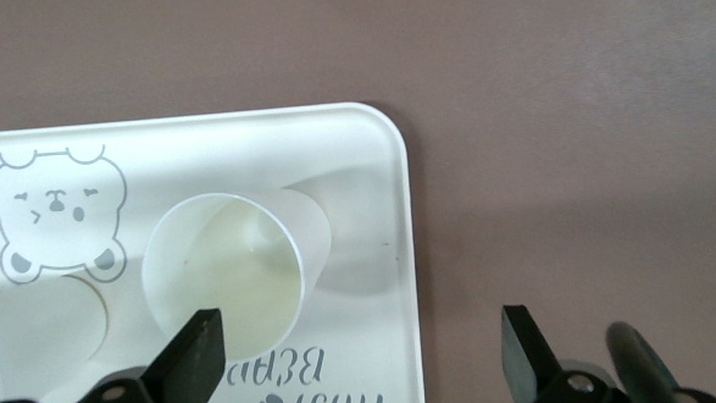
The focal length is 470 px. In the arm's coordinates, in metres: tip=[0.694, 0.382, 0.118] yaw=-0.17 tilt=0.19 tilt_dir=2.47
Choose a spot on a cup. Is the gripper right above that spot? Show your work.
Cup: at (245, 255)
Going straight down, the gripper lands at: (404, 239)
Gap right in the image ≈ -0.098 m
Gap up in the image ≈ -0.013 m
Image right, in the arm's axes = (cos(yaw), sin(yaw)) = (cos(-0.17), sin(-0.17)) = (0.986, -0.169)
Image up, in the arm's axes = (-sin(yaw), cos(yaw)) = (0.169, 0.986)
Move = gap right × image right + gap up × image up = -0.098 × (0.986, -0.169) + (-0.013) × (0.169, 0.986) = (-0.099, 0.004) m
New position = tip + move = (0.694, 0.382) + (-0.099, 0.004) = (0.595, 0.386) m
Distance to move = √((-0.099)² + 0.004²) = 0.099 m
Lined up (within 0.02 m)? 0.099 ≥ 0.02, so no
